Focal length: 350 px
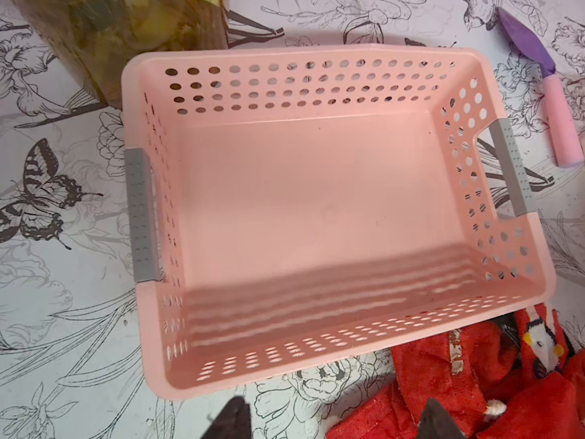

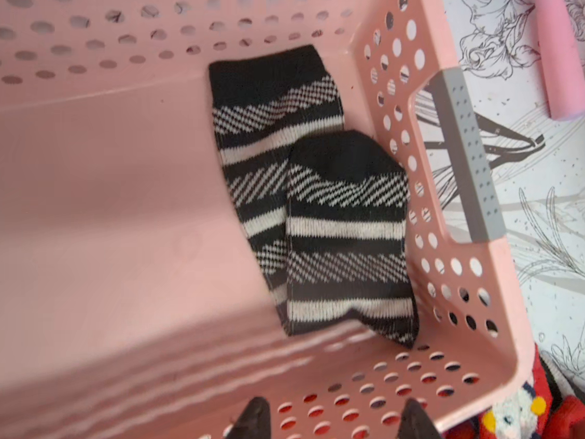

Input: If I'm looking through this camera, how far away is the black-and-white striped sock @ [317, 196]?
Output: Somewhere near 216mm.
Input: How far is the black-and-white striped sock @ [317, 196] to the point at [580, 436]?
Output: Close to 225mm.
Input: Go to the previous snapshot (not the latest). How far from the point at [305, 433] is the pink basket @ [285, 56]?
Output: I'd say 279mm.
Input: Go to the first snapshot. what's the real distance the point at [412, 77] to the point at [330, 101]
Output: About 79mm apart.
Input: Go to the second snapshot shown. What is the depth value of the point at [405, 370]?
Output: It's roughly 189mm from the lens.
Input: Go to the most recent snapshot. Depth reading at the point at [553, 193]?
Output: 253mm.
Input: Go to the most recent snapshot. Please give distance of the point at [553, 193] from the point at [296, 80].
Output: Best guess: 216mm.
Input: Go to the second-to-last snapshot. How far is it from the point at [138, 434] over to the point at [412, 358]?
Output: Around 211mm.
